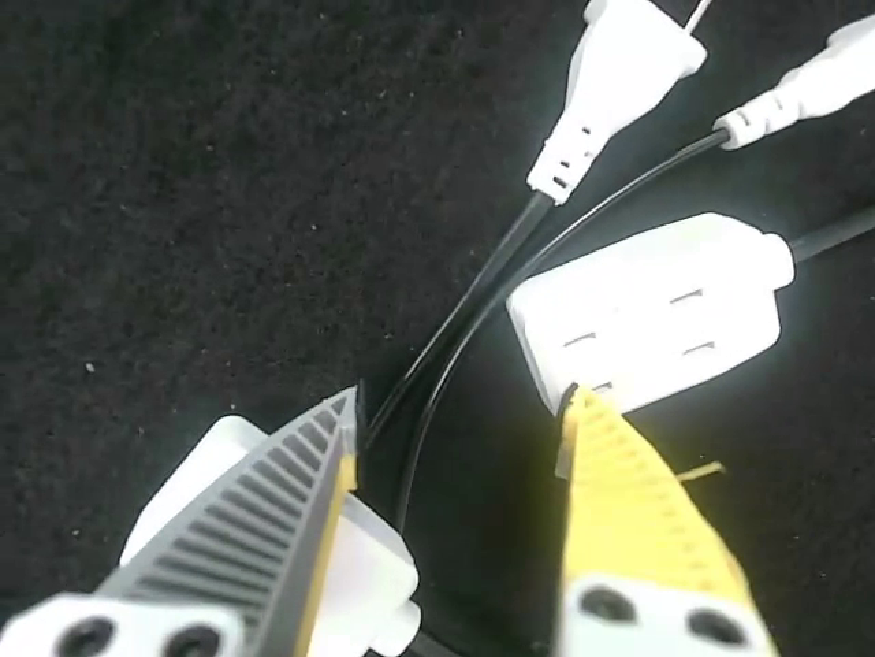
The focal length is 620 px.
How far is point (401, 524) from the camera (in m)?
0.131
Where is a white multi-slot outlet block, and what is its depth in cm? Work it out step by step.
Location: (650, 312)
Edge pixels: (528, 364), (791, 260)
Span in the image = sqrt((791 - 528)^2 + (364 - 260)^2) = 283 px
Real span: about 5.6 cm
Distance = focal length * real span / span in the image = 620 * 5.6 / 283 = 12.3 cm
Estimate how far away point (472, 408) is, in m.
0.127
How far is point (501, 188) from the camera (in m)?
0.127
